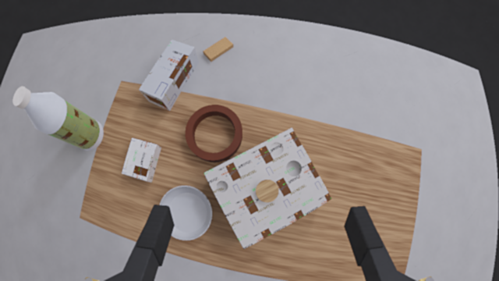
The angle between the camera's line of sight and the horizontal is 76 degrees.
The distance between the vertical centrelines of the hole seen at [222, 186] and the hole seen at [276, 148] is 4 inches.
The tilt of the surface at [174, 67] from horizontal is 1 degree.
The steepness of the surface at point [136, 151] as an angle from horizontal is 0 degrees.
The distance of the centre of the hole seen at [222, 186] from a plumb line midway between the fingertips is 2 inches.
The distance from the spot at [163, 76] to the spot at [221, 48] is 6 inches.
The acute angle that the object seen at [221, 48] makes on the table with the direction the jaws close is 41 degrees.
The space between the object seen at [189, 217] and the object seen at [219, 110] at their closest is 2 inches.
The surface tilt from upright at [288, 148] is 90 degrees.
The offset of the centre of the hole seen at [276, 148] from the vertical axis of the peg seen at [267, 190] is 3 inches.
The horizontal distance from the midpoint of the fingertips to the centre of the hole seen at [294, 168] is 4 inches.
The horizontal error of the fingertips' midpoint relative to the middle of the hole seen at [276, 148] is 4 inches.
